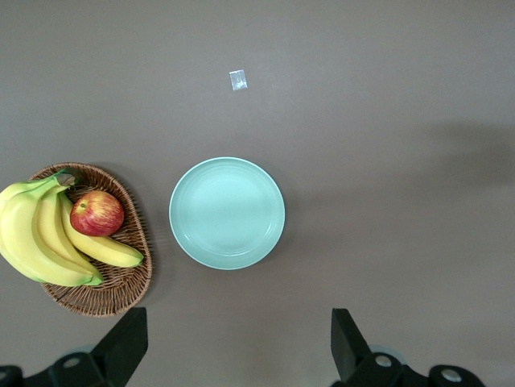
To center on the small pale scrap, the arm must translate left.
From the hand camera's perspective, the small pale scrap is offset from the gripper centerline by twenty-two centimetres up.
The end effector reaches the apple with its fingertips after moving twenty-four centimetres left, one centimetre up and thirty-one centimetres forward.
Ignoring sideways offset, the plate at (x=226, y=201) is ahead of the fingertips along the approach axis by thirty-eight centimetres.
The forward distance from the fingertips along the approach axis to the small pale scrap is thirty-seven centimetres.
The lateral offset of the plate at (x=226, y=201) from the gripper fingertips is five centimetres left.
